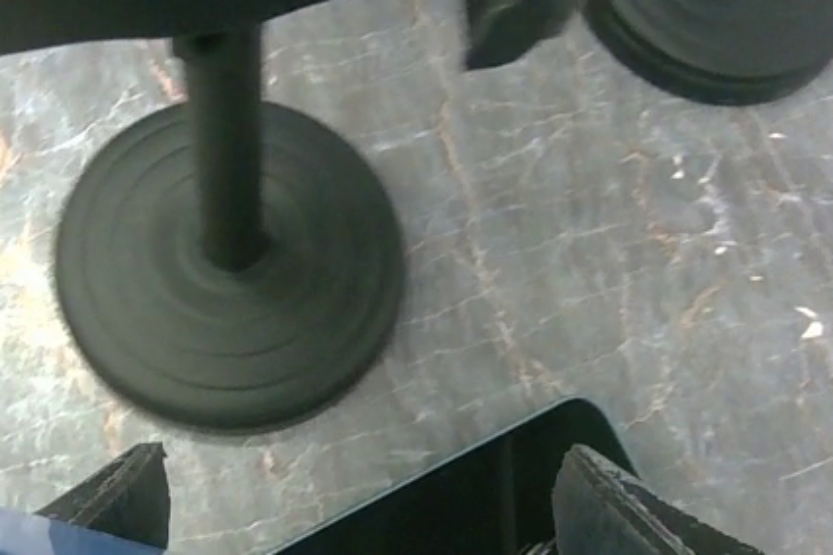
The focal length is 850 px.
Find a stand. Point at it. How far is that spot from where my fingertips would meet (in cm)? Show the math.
Where the fingertips would meet: pixel (363, 461), depth ≈ 15.0 cm
Stand: pixel (228, 259), depth ≈ 26.2 cm
Ahead = object depth − fingertip depth = 26.2 − 15.0 = 11.2 cm
Right of the fingertips ≈ -4.3 cm
Down from the fingertips ≈ -4.9 cm
Distance = √(ahead² + right² + down²) = √(11.2² + (-4.3)² + (-4.9)²) = 13.0 cm
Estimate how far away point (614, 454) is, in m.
0.27
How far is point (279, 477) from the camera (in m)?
0.27
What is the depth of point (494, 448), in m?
0.27
